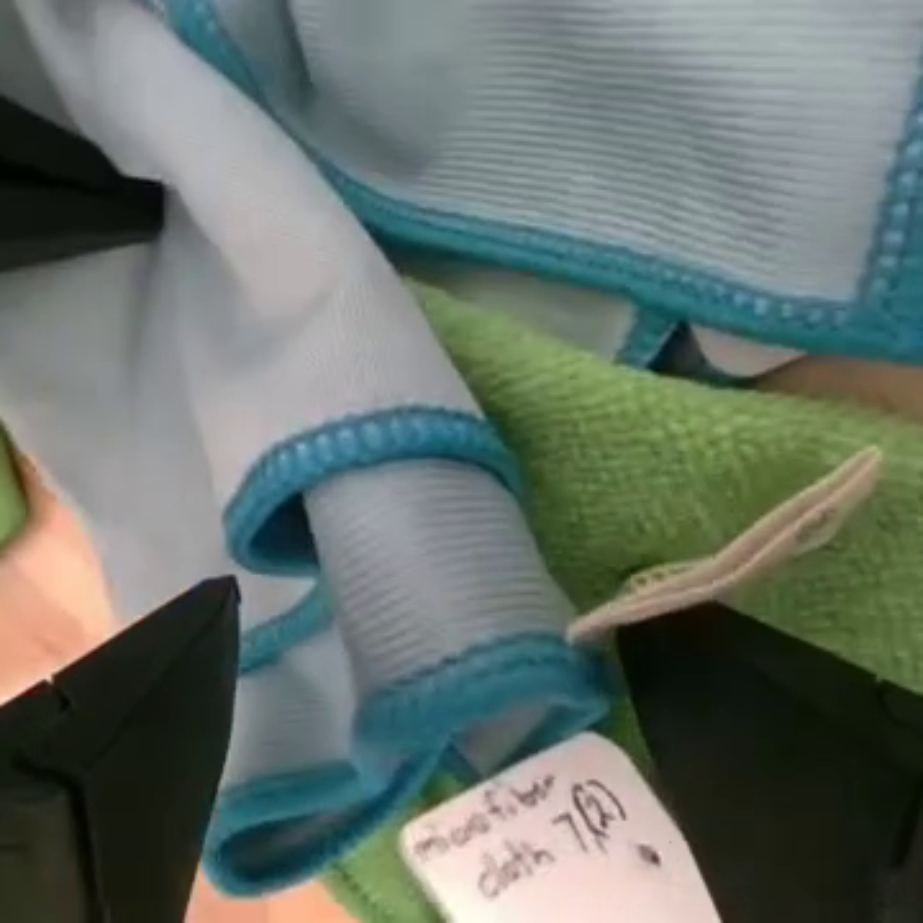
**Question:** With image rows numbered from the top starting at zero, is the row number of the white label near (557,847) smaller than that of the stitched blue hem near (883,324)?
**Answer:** no

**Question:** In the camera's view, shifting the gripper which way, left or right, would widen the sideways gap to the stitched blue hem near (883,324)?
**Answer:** left

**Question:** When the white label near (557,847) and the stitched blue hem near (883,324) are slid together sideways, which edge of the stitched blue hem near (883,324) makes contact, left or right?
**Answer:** left

